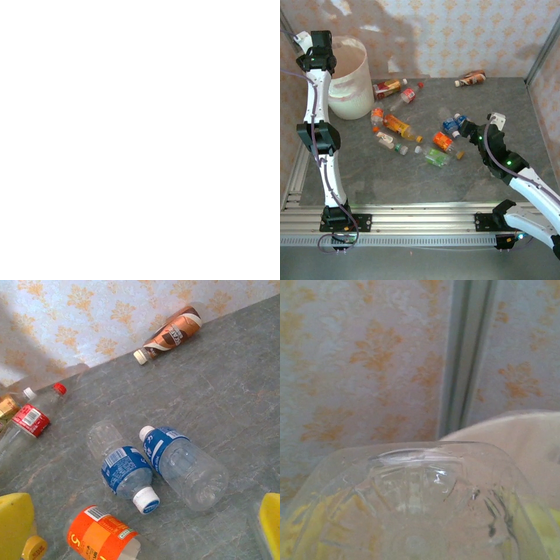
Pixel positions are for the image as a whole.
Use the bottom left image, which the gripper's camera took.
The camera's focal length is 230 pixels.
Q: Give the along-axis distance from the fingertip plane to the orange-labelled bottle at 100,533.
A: The approach depth from the fingertips to the orange-labelled bottle at 100,533 is about 11.3 centimetres.
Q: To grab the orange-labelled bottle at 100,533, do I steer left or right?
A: Relative to the gripper, the orange-labelled bottle at 100,533 is on the left.
